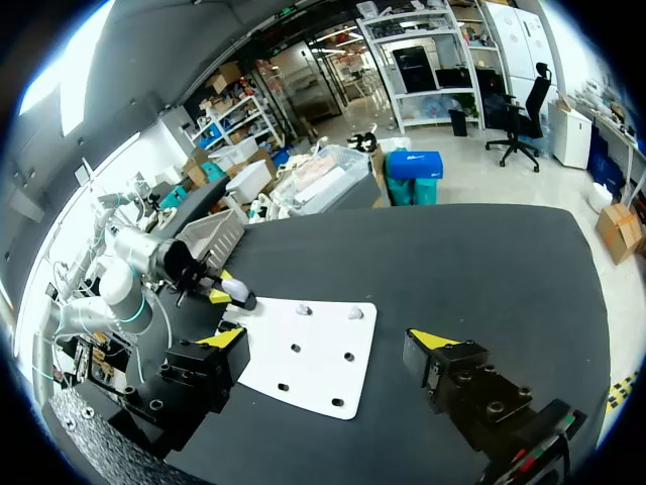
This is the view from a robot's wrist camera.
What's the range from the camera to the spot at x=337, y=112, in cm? 437.0cm
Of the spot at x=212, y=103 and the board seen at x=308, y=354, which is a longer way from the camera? The spot at x=212, y=103
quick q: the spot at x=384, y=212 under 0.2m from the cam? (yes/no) No
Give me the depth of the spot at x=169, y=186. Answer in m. 3.465m
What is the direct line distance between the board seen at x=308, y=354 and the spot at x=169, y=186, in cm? 489.9cm
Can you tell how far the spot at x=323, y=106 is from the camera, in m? 4.330m
